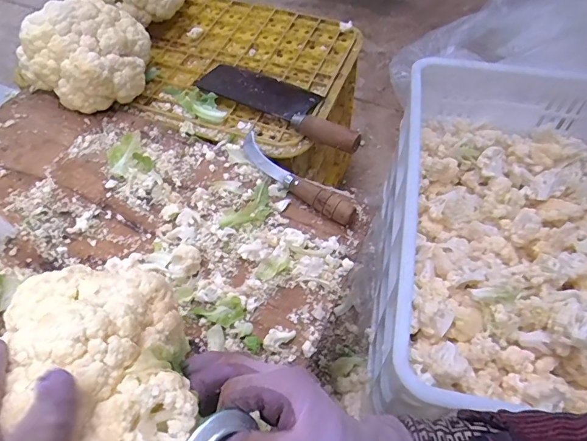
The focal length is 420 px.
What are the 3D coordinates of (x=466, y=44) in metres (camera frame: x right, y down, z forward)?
(0.410, -0.417, 1.001)

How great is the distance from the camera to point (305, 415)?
0.254 meters

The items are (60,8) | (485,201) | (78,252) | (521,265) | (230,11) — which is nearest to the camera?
(78,252)

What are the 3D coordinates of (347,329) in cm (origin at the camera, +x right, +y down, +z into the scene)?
(9.3, 18.7, 72.6)

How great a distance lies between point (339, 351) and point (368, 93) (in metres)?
0.694

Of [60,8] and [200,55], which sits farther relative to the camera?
[200,55]

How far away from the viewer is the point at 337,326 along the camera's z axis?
729 millimetres

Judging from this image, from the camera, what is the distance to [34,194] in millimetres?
526

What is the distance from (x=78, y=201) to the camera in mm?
520

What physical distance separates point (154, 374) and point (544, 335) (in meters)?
0.487

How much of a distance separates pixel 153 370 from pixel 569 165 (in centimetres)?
74.7

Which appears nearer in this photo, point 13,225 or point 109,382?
point 109,382

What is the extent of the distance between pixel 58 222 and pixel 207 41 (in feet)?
1.333

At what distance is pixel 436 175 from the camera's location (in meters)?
0.698

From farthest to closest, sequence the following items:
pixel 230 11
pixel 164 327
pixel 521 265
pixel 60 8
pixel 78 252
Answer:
1. pixel 230 11
2. pixel 521 265
3. pixel 60 8
4. pixel 78 252
5. pixel 164 327

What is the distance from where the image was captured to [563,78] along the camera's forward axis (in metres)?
0.704

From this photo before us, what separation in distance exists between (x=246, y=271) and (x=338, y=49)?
44.5 cm

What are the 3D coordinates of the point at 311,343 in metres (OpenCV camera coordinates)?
(0.018, 0.123, 0.421)

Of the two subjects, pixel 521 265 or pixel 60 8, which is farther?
pixel 521 265

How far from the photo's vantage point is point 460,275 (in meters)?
0.581

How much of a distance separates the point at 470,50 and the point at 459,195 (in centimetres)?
52.9

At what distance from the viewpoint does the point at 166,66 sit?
692 millimetres

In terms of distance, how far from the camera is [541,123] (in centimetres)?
76.0
